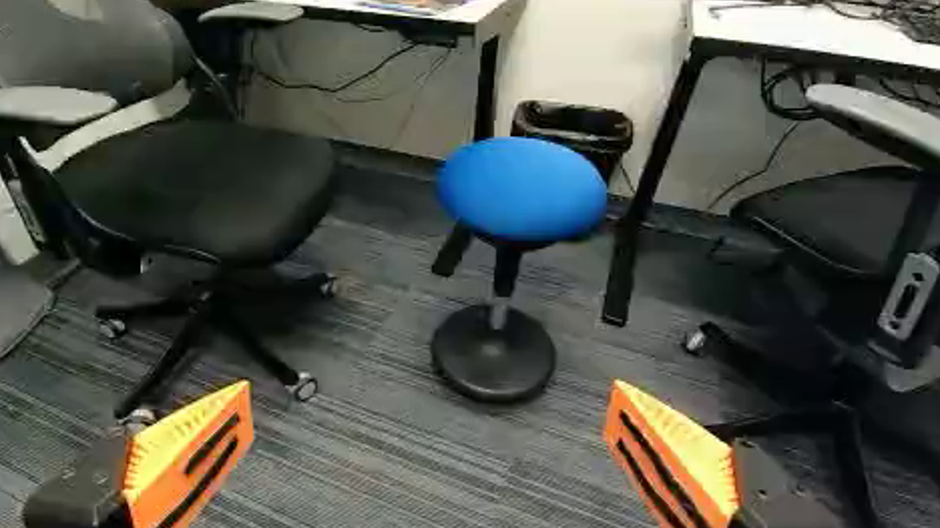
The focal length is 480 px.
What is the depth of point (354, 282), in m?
1.52
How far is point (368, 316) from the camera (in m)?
1.42
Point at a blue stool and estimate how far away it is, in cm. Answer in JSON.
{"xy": [521, 195], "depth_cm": 84.0}
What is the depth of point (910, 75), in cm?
83.7
